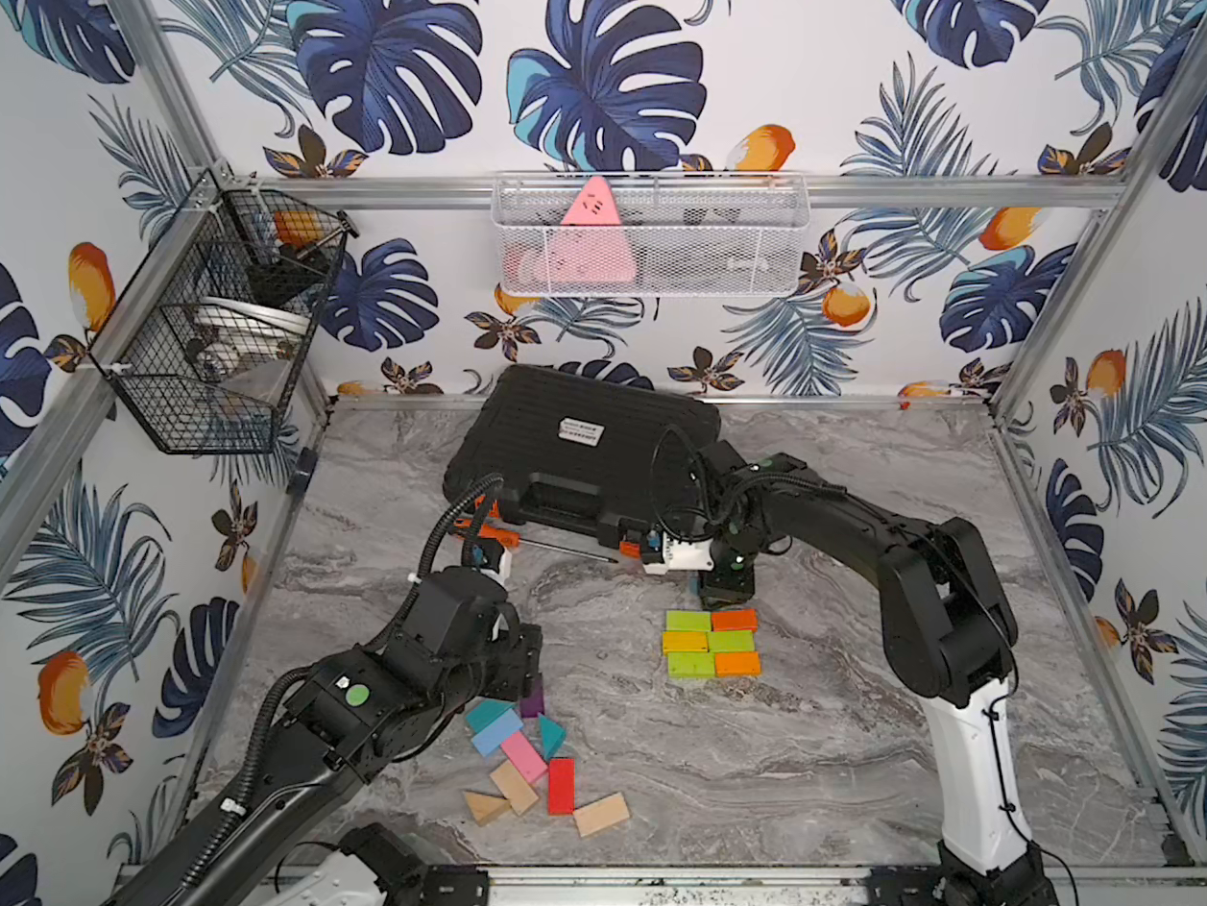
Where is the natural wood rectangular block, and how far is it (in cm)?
(591, 817), 81.5 cm
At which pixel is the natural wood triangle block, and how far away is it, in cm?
(483, 806), 81.1 cm
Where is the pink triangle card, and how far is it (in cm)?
(591, 234), 94.0 cm
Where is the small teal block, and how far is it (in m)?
(552, 738), 0.861 m
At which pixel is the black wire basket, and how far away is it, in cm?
(209, 348), 84.7 cm
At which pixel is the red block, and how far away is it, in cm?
(562, 770), 84.8 cm
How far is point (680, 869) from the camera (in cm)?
79.0
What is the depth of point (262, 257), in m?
1.012
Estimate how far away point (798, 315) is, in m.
1.142
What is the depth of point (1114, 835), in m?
0.810
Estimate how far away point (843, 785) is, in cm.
85.2
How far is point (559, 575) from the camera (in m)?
1.028
